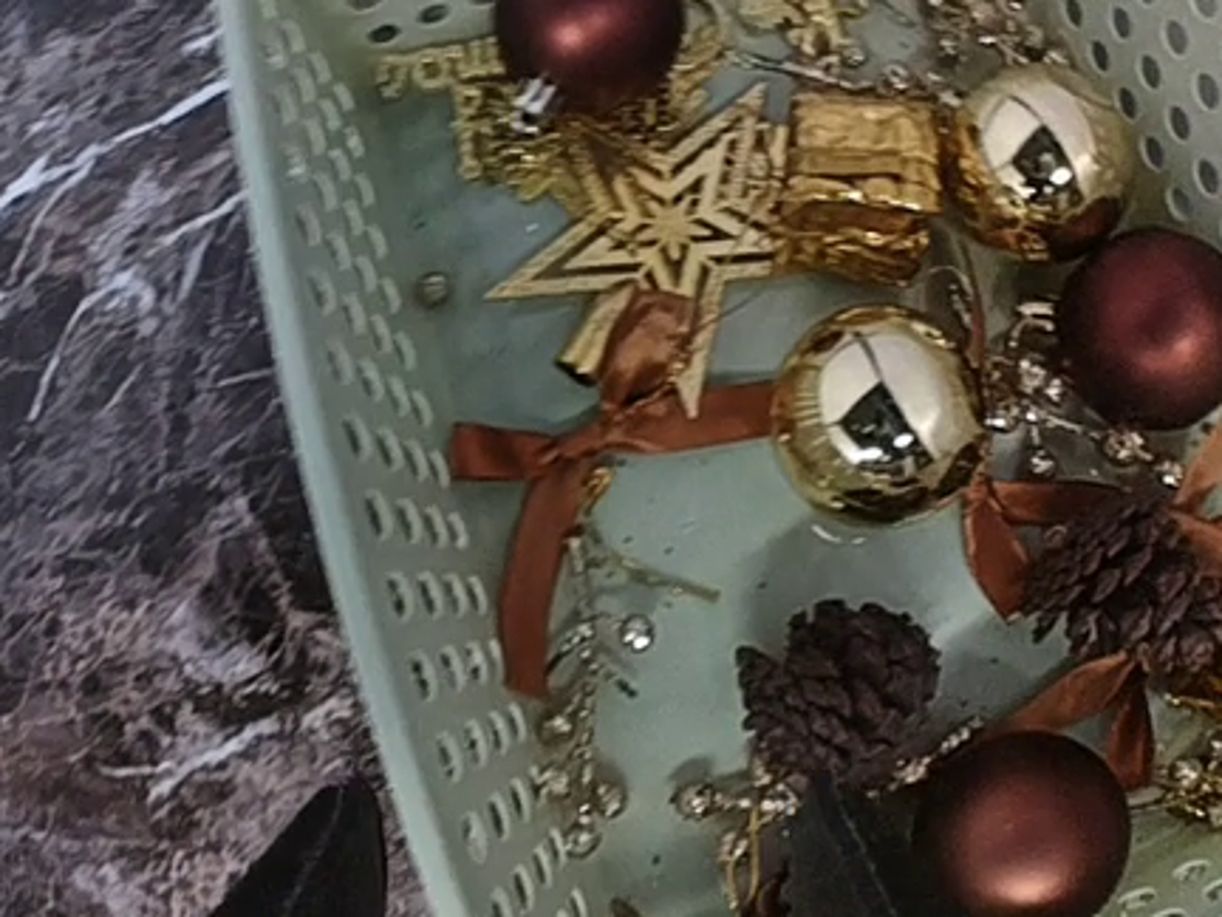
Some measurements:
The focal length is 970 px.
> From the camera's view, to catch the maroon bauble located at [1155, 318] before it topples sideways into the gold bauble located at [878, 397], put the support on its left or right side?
Left.
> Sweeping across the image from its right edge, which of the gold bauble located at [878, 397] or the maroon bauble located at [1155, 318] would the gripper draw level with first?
The maroon bauble.
